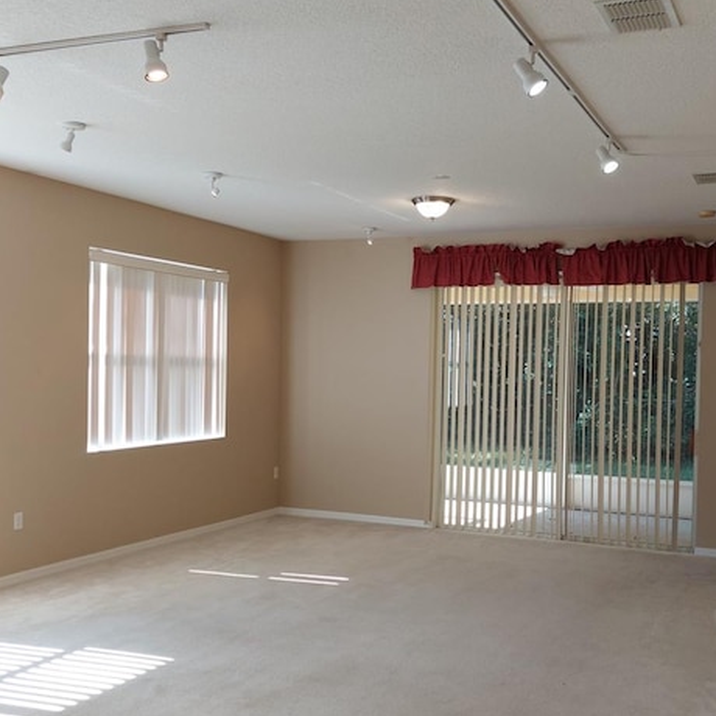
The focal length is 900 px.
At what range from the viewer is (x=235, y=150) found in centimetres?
508

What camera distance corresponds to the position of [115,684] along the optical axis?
399cm

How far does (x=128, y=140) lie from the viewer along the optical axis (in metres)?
4.95

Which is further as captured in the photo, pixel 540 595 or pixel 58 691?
pixel 540 595

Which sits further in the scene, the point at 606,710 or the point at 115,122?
the point at 115,122

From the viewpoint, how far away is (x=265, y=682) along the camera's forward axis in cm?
402

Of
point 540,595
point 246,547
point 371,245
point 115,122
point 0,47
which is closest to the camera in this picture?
point 0,47

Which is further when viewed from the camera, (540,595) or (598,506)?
(598,506)

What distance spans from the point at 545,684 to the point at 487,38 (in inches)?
109

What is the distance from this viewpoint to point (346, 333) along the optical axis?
8503 millimetres

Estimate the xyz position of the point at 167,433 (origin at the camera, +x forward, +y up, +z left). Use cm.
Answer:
(733, -62, 155)

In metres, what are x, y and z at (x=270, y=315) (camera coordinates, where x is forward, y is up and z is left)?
(8.62, 0.40, 0.84)

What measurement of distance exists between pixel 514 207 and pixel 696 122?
7.97 feet

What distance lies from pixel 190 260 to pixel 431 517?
310 cm

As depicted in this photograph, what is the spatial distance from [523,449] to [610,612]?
8.30ft

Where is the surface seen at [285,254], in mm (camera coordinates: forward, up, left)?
(8799, 1001, 700)

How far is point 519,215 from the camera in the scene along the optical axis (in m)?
7.00

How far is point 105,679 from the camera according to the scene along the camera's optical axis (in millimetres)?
4043

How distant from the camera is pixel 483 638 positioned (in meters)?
4.72

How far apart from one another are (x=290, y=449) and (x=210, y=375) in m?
1.31

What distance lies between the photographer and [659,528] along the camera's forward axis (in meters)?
7.19

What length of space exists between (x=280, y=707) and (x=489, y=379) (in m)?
4.57

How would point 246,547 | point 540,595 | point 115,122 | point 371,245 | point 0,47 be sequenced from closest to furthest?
point 0,47
point 115,122
point 540,595
point 246,547
point 371,245
